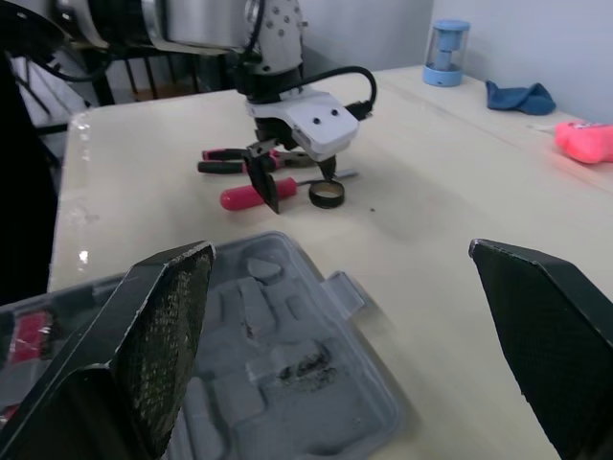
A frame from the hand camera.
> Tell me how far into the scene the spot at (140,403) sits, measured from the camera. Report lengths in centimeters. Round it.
6 centimeters
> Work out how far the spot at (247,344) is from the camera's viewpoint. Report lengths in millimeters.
261 millimeters
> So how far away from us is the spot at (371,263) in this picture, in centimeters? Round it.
33 centimeters
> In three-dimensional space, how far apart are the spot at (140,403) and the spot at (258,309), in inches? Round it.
9 inches
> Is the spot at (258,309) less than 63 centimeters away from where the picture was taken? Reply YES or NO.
YES
